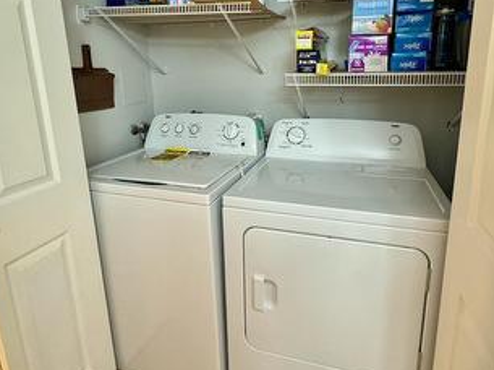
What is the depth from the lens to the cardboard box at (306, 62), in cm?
166.5
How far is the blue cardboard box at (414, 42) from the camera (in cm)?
145.7
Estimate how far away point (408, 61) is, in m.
1.476
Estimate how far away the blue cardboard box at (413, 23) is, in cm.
143.9
